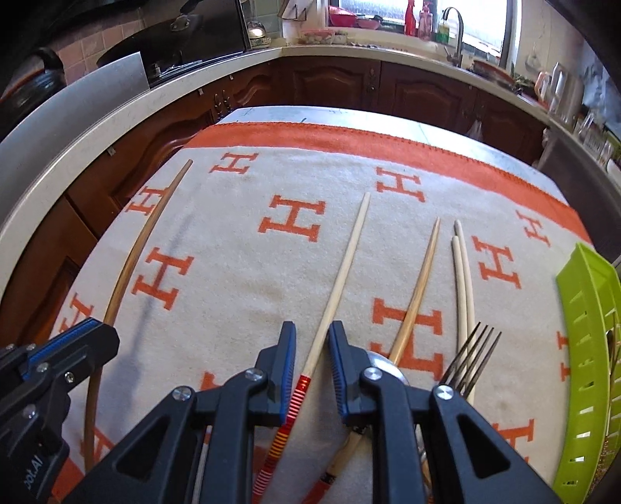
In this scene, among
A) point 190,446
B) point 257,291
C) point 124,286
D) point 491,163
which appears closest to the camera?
point 190,446

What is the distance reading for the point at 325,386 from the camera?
11.3 centimetres

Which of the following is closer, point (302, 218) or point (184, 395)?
point (184, 395)

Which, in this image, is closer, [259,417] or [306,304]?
[259,417]

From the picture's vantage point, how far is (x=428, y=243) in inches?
6.49

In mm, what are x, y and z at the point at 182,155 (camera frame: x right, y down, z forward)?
(-174, -152, 260)

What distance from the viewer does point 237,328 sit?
0.131m

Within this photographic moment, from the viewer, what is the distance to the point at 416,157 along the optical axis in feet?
0.780

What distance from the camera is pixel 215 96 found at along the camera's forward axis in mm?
395

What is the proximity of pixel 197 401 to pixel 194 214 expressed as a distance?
0.548ft

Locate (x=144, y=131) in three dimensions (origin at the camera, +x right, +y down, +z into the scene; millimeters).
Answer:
(-265, -217, 260)

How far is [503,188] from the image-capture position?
0.711 feet

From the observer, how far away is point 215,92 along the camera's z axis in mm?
386

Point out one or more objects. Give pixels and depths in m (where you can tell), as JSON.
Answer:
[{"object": "fork", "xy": [472, 359], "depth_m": 0.113}, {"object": "spoon bowl", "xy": [382, 363]}, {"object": "pale chopstick", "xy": [342, 271], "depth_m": 0.152}, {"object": "green slotted tray", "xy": [590, 349]}, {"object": "tan chopstick", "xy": [417, 295], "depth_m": 0.137}]

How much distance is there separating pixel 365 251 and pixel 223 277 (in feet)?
0.322

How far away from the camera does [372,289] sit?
145mm

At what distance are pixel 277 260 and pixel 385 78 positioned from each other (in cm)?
82.9

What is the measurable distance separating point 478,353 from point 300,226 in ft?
0.499
